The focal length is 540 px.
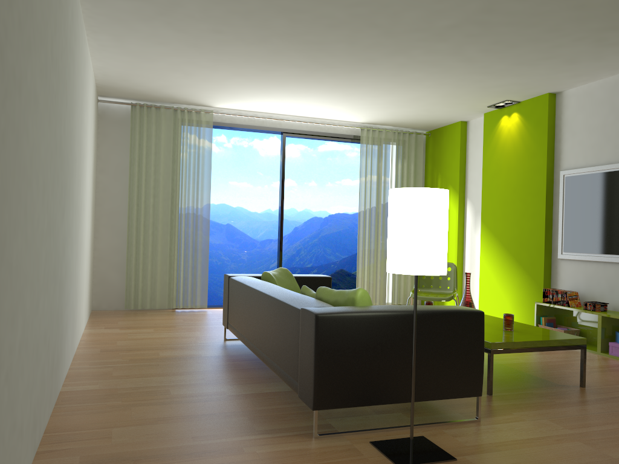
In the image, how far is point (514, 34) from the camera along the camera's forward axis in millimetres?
4199

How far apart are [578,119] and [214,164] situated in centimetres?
932

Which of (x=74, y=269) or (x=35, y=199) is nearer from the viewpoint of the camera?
(x=35, y=199)

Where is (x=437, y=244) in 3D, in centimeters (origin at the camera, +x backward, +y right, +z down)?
(-243, 58, 6)

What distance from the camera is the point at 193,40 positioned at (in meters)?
4.54

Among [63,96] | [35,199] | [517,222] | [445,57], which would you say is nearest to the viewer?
[35,199]

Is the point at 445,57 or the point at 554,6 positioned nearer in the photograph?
the point at 554,6

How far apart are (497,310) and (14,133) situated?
590cm

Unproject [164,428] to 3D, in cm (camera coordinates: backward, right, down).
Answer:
(-275, -75, 101)

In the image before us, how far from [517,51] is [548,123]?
5.04ft

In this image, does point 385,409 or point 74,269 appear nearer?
point 385,409

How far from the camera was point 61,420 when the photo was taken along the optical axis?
2817 millimetres

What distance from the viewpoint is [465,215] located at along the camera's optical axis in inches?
289

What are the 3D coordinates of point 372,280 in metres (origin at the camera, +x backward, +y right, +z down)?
(-7.74, 0.90, 0.70)

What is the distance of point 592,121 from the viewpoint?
538cm

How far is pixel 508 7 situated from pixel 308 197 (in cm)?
1020

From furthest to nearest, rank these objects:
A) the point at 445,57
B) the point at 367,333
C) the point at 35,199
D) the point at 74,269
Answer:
1. the point at 445,57
2. the point at 74,269
3. the point at 367,333
4. the point at 35,199

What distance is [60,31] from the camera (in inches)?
110

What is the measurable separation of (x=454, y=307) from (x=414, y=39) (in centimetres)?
240

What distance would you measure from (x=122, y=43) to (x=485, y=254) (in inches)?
188

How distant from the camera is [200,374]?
12.5ft

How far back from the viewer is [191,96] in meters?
6.42

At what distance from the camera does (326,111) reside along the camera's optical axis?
7.00 m
